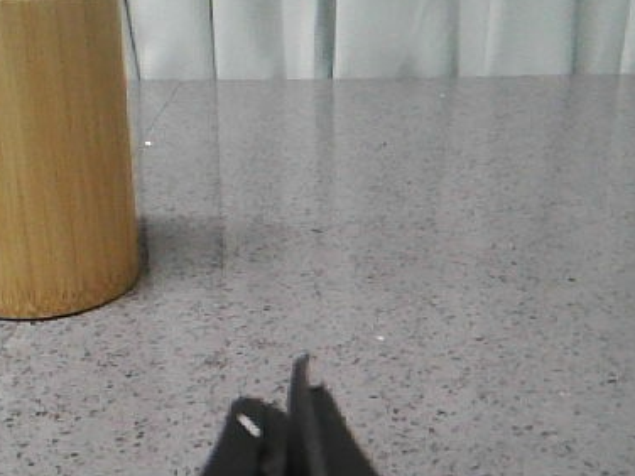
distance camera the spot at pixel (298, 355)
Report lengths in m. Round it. 0.32
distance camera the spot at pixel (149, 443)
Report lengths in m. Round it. 0.27
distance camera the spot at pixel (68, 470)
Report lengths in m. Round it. 0.26
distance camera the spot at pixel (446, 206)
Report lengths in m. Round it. 0.47
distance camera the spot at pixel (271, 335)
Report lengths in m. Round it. 0.33
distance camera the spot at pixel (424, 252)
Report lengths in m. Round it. 0.41
